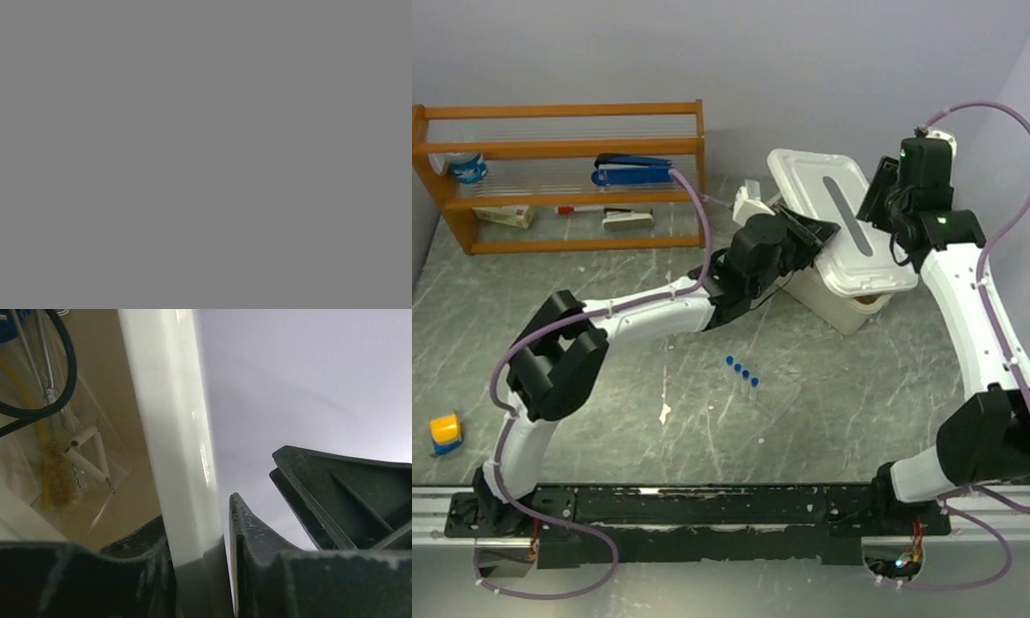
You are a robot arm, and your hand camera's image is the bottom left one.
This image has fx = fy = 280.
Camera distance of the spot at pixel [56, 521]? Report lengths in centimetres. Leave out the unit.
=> 32.1
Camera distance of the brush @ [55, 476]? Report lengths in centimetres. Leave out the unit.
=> 31.5
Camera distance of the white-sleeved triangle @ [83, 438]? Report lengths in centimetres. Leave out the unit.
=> 29.5
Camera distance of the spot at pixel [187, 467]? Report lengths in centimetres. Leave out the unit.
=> 7.5
